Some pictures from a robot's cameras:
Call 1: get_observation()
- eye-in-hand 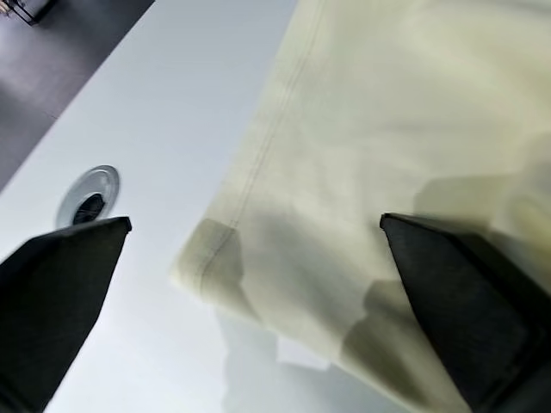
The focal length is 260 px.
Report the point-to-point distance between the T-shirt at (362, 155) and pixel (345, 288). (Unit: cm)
around 5.9 centimeters

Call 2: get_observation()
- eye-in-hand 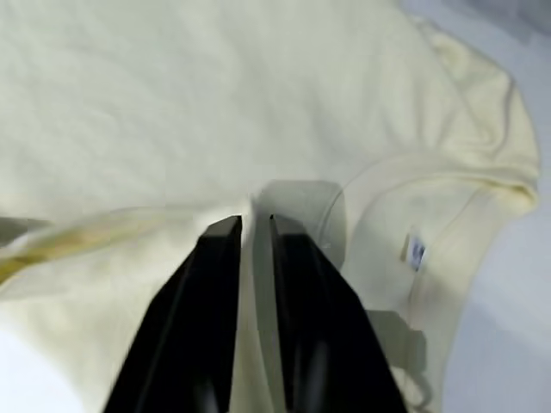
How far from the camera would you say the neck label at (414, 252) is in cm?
around 13.6 centimeters

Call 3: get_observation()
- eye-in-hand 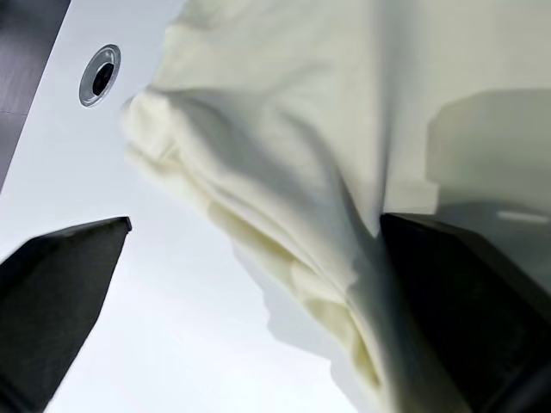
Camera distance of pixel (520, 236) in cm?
around 8.0 centimeters

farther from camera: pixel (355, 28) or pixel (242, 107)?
pixel (242, 107)

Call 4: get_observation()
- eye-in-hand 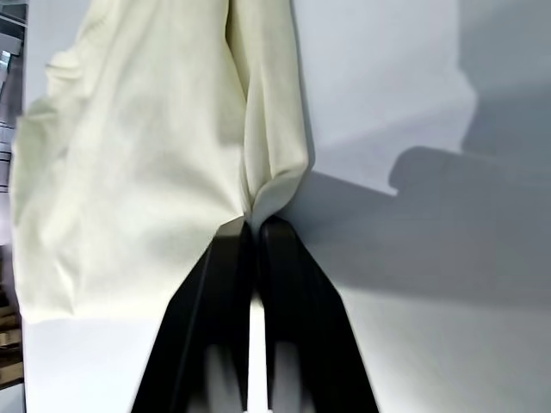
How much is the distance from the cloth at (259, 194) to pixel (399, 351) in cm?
around 6.4 centimeters

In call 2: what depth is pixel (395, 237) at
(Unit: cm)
around 13.7 centimeters

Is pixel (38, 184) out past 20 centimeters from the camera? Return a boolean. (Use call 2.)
false

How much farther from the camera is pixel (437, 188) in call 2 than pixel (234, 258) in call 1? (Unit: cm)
3.4 centimeters

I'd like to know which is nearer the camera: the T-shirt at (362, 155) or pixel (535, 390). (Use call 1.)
pixel (535, 390)

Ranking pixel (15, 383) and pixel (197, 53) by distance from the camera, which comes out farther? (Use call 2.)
pixel (197, 53)

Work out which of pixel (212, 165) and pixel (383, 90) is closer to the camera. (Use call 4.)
pixel (383, 90)

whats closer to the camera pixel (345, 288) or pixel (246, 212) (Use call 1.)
pixel (345, 288)

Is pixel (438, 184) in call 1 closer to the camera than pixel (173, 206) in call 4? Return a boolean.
true

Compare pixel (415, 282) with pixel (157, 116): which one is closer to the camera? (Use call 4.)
pixel (415, 282)

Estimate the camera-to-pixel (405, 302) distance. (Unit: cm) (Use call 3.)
around 8.0 centimeters

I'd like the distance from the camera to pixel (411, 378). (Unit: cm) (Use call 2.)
around 12.3 centimeters

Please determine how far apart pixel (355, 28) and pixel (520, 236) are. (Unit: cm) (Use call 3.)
around 9.3 centimeters

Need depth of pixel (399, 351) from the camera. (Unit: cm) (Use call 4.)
around 7.7 centimeters

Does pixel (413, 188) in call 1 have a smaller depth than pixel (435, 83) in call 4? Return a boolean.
false

